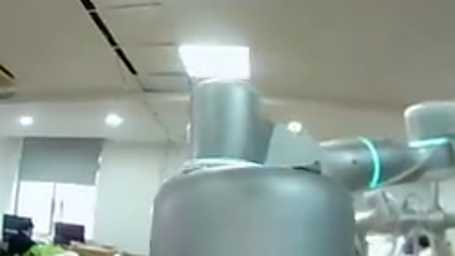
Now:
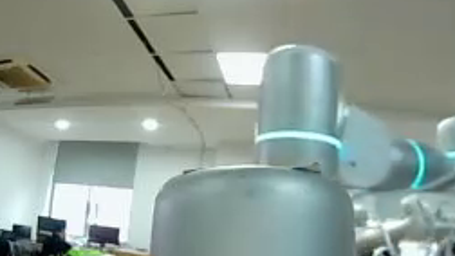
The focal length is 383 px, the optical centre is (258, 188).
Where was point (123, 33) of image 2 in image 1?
[85, 26]
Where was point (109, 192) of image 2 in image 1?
[73, 188]
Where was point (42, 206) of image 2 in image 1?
[7, 204]
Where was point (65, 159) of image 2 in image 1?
[30, 156]
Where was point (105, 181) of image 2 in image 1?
[70, 177]
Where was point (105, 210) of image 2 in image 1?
[70, 207]
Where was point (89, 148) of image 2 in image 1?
[53, 145]
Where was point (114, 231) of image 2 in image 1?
[79, 229]
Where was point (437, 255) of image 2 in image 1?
[404, 247]
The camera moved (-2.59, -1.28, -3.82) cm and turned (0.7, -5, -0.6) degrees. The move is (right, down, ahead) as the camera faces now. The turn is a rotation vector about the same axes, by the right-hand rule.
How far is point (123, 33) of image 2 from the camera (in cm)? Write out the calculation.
In image 1: (85, 26)
Lens distortion: too large to triangulate
Depth ≈ 286.6 cm
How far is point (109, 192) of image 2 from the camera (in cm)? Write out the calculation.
In image 1: (73, 188)
Lens distortion: too large to triangulate
Depth ≈ 520.6 cm
